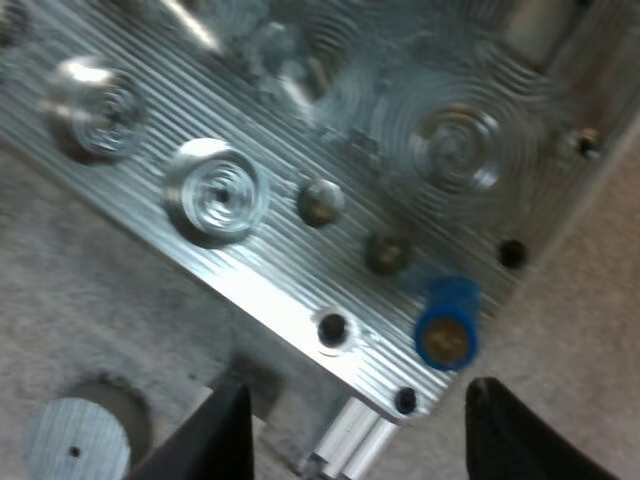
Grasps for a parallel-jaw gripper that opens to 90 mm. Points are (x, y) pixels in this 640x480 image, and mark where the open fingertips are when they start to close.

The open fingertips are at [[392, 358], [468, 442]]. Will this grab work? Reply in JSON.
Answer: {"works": false, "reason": "slips"}

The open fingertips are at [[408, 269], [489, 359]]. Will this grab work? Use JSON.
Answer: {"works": true}

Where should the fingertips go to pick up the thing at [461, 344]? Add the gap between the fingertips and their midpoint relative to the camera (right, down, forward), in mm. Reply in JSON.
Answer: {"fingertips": [[410, 272], [485, 358]], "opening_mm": 39, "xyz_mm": [41, 22, 208]}

